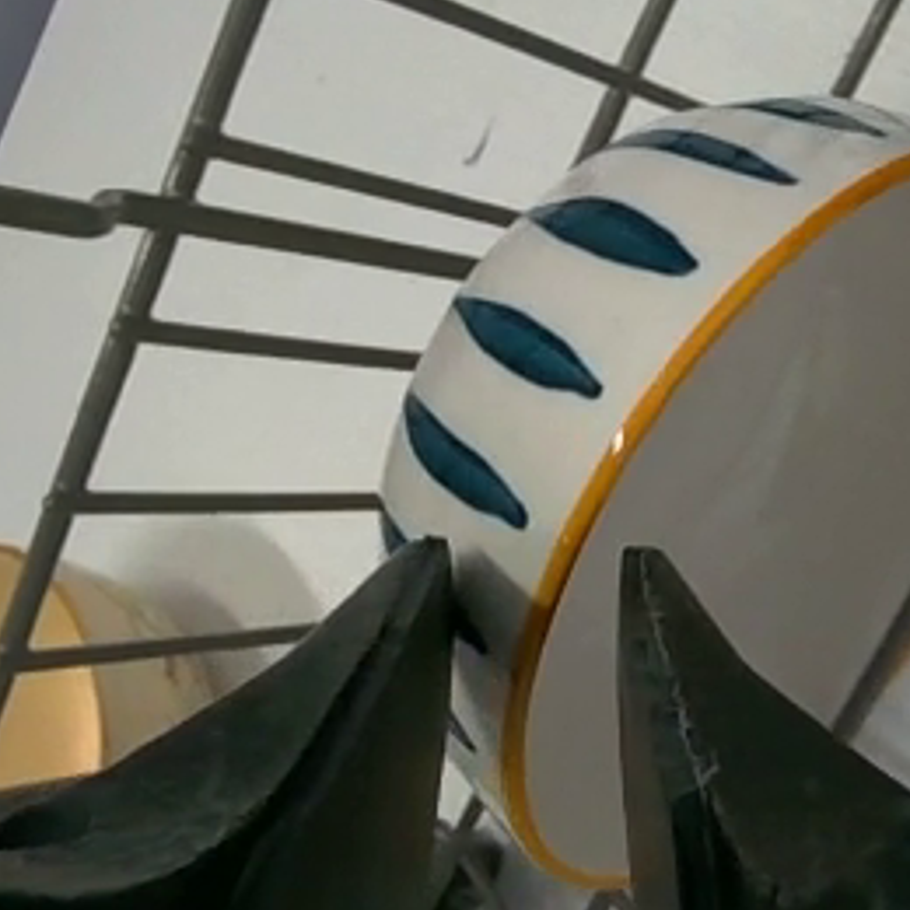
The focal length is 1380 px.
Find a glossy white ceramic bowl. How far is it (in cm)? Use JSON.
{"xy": [799, 397], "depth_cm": 16.2}
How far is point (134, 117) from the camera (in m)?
0.47
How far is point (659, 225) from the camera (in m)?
0.15
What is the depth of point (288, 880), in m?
0.07
